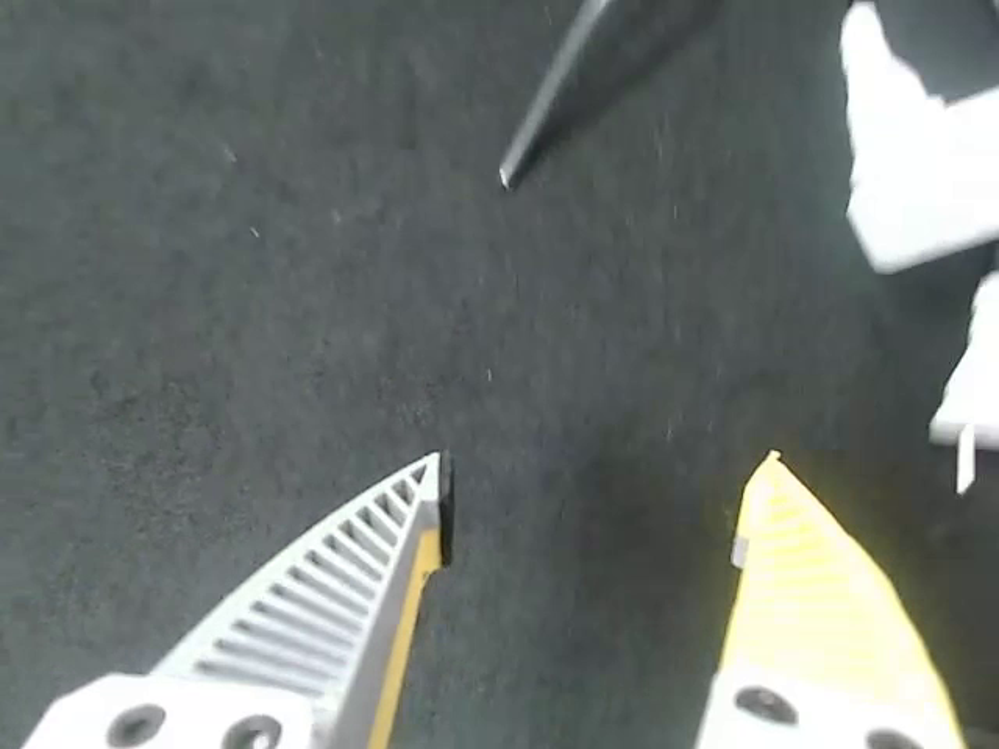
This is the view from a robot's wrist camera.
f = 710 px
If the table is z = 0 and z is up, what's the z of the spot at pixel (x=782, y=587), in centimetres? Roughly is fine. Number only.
8
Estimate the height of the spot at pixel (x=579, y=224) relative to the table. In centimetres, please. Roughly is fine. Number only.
0
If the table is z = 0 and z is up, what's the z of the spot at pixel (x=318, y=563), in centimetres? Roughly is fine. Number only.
8
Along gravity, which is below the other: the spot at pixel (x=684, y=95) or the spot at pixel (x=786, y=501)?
spot at pixel (x=684, y=95)
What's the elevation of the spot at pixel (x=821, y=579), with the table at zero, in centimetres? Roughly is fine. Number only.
8
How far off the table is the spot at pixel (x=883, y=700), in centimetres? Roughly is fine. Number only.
10
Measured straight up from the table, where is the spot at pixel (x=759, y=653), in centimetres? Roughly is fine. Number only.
9
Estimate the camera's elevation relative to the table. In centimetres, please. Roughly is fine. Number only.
18
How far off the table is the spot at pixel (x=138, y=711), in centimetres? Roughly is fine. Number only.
10
